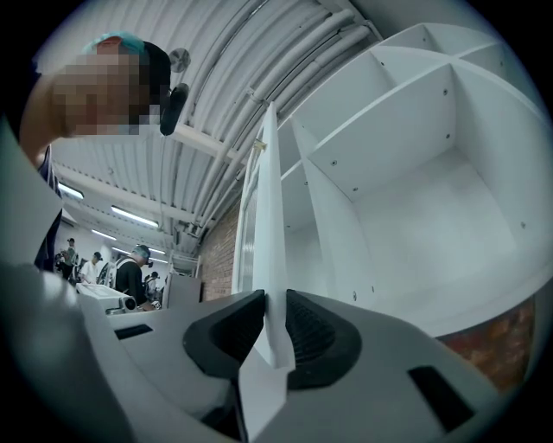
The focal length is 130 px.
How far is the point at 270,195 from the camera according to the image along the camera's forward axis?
0.447ft

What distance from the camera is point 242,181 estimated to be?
157.1cm

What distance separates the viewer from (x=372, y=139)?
215 millimetres

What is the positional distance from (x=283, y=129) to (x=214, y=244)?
2.052 metres

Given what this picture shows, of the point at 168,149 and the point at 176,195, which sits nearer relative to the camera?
the point at 168,149

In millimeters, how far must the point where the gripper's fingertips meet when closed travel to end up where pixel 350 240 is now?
200

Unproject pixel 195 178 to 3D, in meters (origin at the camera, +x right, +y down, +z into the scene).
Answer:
(-1.359, -0.737, 1.909)

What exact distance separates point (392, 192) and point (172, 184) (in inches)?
112.49

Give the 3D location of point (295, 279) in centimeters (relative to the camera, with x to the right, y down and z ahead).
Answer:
(6.9, 22.2, 48.2)

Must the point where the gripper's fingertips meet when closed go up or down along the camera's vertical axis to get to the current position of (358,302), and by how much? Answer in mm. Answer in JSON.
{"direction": "down", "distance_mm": 73}

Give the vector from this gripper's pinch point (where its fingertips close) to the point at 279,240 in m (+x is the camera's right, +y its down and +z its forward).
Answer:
(0.009, -0.036, 0.018)

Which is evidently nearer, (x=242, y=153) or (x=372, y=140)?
(x=372, y=140)

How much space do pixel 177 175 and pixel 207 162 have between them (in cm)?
67.3

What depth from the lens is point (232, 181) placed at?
5.112ft

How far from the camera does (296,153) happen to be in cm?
56.9

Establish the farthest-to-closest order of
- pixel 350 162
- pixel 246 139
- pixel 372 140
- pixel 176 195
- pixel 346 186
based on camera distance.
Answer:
1. pixel 176 195
2. pixel 246 139
3. pixel 346 186
4. pixel 350 162
5. pixel 372 140

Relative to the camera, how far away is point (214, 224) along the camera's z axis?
247.1 cm

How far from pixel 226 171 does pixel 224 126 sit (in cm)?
55.3

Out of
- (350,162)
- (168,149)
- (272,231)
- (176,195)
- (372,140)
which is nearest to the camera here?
(272,231)

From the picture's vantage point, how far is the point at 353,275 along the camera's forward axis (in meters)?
0.188

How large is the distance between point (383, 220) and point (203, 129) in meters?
1.911

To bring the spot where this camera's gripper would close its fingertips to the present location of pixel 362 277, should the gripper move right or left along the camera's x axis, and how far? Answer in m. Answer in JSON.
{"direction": "right", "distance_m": 0.171}

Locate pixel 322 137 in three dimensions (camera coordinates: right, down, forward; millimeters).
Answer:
(200, -378, 498)

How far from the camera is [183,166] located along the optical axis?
5.512 ft

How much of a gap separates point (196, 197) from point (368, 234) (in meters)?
2.751

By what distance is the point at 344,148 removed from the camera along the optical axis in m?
0.243

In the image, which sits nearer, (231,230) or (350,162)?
(350,162)
